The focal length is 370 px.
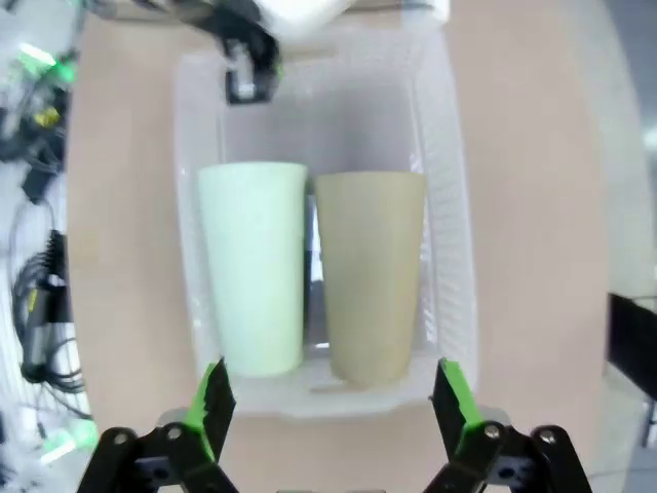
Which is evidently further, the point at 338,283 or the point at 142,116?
the point at 142,116

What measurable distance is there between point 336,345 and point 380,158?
170mm

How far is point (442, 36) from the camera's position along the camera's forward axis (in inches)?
12.62

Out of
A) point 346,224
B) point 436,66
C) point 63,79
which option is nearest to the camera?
point 346,224

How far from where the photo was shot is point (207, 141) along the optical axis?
335 millimetres

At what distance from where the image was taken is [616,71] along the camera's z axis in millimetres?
1102

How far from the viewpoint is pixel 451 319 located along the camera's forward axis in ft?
1.10

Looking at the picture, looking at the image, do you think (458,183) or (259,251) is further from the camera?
(458,183)

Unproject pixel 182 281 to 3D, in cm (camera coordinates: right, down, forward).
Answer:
(-14.6, 2.4, 34.2)

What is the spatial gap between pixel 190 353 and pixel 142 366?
0.06 metres

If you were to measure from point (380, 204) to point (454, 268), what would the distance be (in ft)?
0.43

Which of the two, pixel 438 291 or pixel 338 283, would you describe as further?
pixel 438 291

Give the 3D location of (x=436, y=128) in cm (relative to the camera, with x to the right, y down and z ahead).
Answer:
(9.7, -12.0, 32.6)

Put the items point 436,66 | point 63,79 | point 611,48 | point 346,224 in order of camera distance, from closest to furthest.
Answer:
1. point 346,224
2. point 436,66
3. point 63,79
4. point 611,48

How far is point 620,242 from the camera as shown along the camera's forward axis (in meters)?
1.13

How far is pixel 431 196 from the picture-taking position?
33.0 centimetres

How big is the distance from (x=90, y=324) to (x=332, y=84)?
358 millimetres

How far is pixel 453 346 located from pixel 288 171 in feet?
0.73

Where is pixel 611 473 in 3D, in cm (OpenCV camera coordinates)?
(125.4, 97.6, 112.2)

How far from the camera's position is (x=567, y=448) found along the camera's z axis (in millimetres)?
79

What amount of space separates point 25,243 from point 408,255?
640 millimetres

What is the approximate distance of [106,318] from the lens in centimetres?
34.7

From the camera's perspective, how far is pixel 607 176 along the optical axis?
44.13 inches
